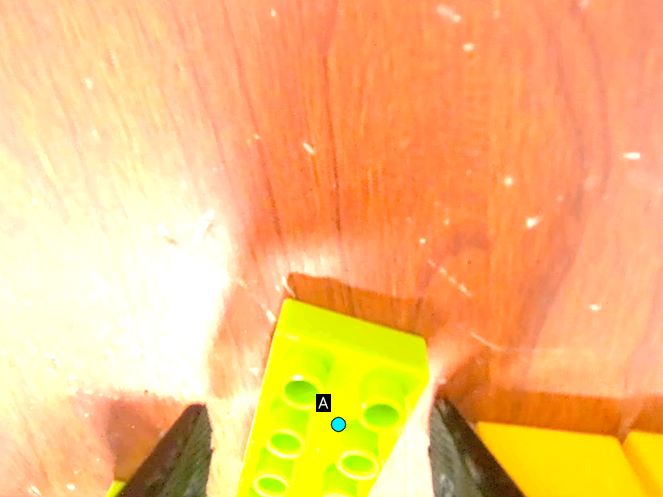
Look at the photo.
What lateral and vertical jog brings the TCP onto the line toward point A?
2 mm to the right, 12 mm up.

